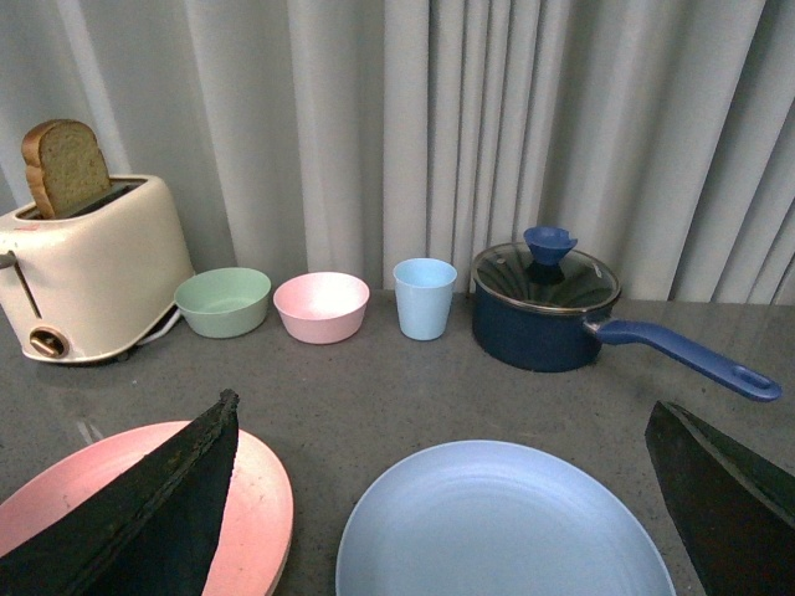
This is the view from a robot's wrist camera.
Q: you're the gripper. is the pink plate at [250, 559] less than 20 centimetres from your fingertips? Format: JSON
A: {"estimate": false}
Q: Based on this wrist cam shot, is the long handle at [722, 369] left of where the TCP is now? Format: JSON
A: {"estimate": false}
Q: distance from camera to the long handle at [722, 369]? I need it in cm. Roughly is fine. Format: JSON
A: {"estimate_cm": 41}
